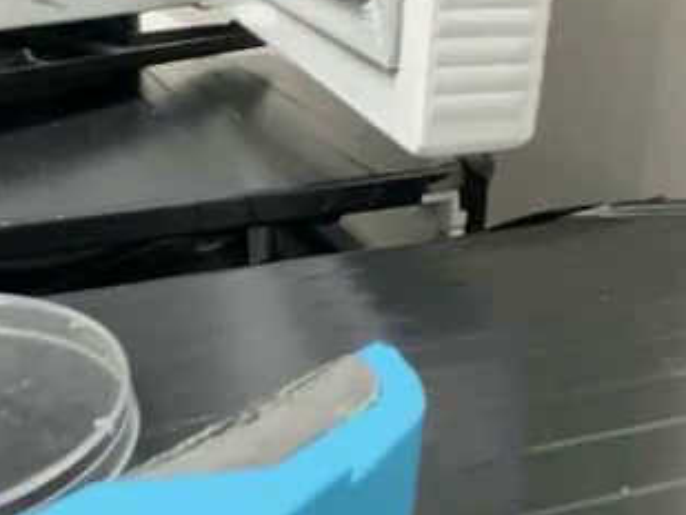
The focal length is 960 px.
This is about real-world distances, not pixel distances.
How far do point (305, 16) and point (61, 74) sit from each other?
0.145 m

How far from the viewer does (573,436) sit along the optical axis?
0.632 feet

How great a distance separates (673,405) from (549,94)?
234mm

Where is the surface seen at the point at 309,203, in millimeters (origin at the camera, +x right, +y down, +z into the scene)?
(-12, -20, 345)

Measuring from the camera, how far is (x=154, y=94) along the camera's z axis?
48.7cm

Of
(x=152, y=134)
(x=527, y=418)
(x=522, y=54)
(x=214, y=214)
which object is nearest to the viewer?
(x=527, y=418)

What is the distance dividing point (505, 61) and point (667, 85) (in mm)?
128

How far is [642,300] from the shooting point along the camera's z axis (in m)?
0.249

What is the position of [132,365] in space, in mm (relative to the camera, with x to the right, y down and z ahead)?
(-48, 24, 215)

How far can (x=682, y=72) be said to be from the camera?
1.149ft

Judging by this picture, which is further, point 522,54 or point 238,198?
point 238,198

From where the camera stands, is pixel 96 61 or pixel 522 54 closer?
pixel 522 54

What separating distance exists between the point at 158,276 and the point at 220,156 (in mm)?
73

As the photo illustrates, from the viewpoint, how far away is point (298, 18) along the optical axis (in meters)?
0.368

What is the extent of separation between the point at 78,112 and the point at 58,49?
0.077m

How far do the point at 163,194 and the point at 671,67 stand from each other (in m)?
0.185

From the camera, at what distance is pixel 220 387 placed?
206 mm

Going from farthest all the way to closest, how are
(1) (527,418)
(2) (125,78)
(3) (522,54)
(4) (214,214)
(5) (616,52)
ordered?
(2) (125,78) > (5) (616,52) > (4) (214,214) > (3) (522,54) > (1) (527,418)

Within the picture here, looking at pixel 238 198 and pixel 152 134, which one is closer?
pixel 238 198

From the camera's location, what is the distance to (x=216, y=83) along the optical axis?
512 millimetres

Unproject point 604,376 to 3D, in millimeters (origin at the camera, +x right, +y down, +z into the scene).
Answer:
(56, 25, 214)

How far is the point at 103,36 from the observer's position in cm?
54.0

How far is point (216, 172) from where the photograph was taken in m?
0.367
